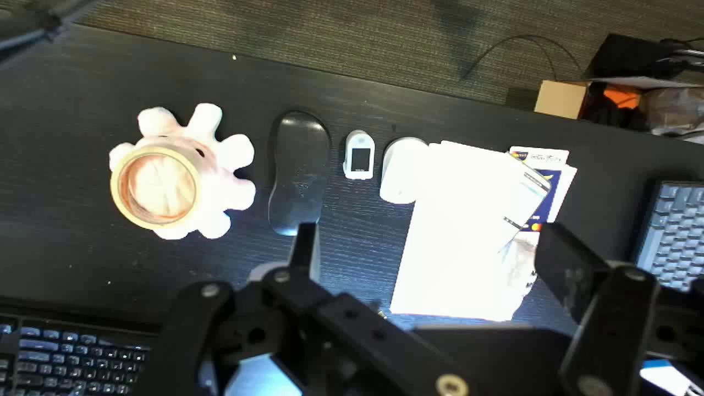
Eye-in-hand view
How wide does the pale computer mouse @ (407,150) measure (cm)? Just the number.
5
